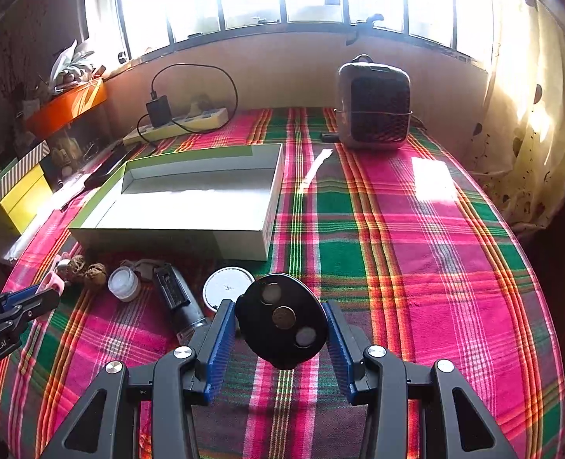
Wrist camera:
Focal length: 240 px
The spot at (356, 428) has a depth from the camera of 98 mm.
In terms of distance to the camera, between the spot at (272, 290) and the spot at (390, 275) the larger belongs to the spot at (390, 275).
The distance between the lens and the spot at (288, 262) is 190 mm.
